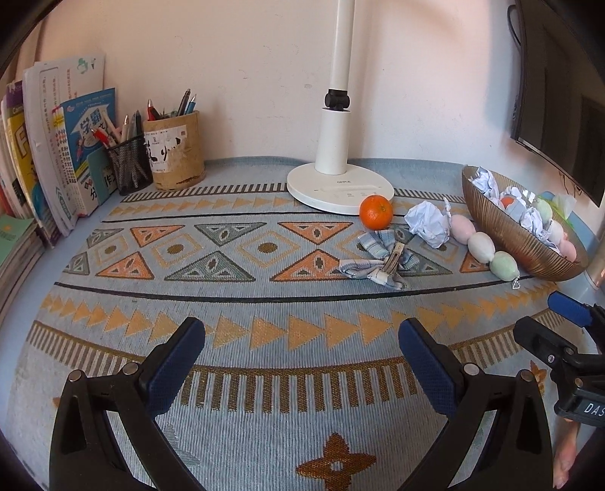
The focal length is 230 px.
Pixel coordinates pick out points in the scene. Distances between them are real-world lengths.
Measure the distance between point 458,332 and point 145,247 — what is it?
32.4 cm

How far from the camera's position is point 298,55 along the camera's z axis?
0.908 feet

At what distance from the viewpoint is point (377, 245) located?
0.726 ft

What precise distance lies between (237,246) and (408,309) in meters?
0.17

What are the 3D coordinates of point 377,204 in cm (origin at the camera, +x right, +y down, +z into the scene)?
(8.4, -5.3, 24.1)

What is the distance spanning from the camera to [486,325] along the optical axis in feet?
0.52

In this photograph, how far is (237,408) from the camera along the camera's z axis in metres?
0.11

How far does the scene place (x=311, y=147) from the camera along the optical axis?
1.274ft

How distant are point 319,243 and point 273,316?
98mm

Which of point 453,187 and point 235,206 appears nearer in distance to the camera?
point 235,206

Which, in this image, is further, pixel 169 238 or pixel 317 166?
pixel 317 166

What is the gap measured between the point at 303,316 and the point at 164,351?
113 millimetres

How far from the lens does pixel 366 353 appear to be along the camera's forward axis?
14.8cm

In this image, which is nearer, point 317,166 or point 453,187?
point 317,166

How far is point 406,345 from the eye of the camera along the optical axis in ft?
0.31

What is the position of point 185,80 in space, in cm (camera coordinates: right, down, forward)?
(-19.9, -29.9, 28.4)

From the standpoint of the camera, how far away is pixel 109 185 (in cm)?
32.5

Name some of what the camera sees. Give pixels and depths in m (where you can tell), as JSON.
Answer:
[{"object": "crumpled paper ball", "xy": [427, 224], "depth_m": 0.228}, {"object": "patterned table", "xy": [265, 302], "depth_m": 0.179}, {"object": "checked hair bow", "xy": [382, 261], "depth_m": 0.206}, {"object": "ribbed bowl", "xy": [529, 246]}, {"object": "plush three-ball string", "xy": [484, 246]}]
